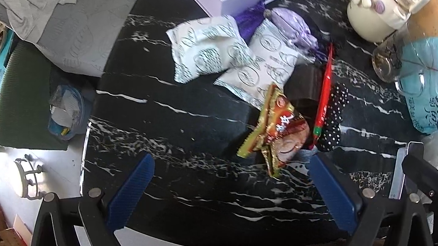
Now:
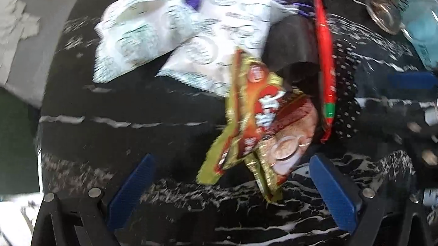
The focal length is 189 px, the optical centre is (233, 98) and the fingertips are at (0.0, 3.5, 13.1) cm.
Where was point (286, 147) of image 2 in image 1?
[287, 146]
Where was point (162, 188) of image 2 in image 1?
[201, 159]
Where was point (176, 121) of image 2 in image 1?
[220, 116]
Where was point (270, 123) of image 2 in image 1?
[282, 130]
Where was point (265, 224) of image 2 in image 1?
[263, 196]
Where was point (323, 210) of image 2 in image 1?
[302, 196]
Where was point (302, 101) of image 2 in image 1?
[302, 122]
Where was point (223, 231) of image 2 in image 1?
[235, 194]
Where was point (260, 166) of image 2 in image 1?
[270, 153]
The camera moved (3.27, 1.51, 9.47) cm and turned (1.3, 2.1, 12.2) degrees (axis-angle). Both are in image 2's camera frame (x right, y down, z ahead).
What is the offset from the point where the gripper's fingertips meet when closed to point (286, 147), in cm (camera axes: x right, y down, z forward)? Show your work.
In image 1: (287, 146)
Lens distortion: small
With the camera's turn undone = (287, 146) rotated by (-1.3, -2.1, -12.2) degrees = (289, 138)
Disparity in y = 138 - 147 = -9 px, too small to triangulate
Depth by eye ≈ 13.6 cm
Right of the camera ≈ 4.0 cm
Down from the camera ≈ 3.8 cm
From the fingertips = (right, down, depth) - fingertips = (4.0, 3.8, 13.6) - (0.0, 3.5, 13.1) = (4.0, 0.3, 0.5) cm
Would the fingertips close on that exact spot? maybe
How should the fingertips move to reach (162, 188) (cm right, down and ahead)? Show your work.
In image 1: (201, 159)
Lens distortion: too large to triangulate
Depth by eye ≈ 15.3 cm
Right of the camera ≈ -6.7 cm
Down from the camera ≈ 8.5 cm
From the fingertips = (right, down, depth) - fingertips = (-6.7, 8.5, 15.3) - (0.0, 3.5, 13.1) = (-6.7, 5.0, 2.2) cm
Would the fingertips close on that exact spot? no
